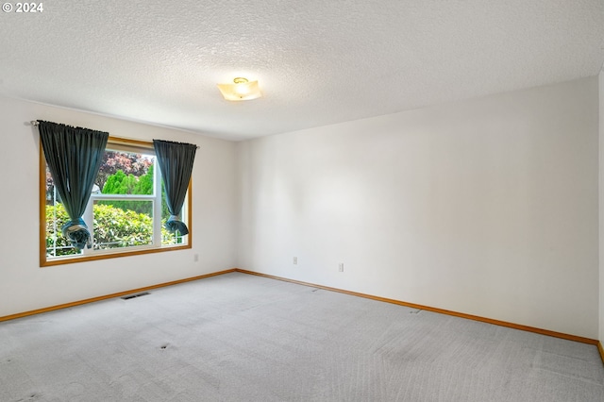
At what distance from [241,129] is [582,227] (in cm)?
437

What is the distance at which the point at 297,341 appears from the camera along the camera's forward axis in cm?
295

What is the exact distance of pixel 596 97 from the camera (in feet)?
9.62

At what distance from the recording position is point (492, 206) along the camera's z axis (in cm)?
345

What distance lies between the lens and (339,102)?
3.74m

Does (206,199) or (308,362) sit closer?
(308,362)

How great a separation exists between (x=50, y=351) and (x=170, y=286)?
218cm

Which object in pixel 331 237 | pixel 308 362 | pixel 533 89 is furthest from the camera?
pixel 331 237

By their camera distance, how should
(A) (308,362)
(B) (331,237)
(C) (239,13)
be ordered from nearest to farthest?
1. (C) (239,13)
2. (A) (308,362)
3. (B) (331,237)

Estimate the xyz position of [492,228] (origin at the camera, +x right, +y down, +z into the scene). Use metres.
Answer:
(2.05, 0.30, 3.44)

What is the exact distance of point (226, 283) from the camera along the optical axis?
16.6ft

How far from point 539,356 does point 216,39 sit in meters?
3.58

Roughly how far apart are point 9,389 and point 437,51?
3.90 meters

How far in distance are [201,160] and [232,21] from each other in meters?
3.69

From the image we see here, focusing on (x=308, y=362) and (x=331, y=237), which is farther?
(x=331, y=237)

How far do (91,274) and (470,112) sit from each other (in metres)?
5.04

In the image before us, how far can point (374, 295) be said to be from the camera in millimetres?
4293

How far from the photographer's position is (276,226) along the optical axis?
5477 mm

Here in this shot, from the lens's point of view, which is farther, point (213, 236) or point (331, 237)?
point (213, 236)

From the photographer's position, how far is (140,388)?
2.19 meters

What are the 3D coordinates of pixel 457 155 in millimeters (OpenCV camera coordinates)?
(1788, -527, 3688)

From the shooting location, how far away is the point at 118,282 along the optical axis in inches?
173

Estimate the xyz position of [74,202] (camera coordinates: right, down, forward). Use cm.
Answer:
(-276, 2, 388)
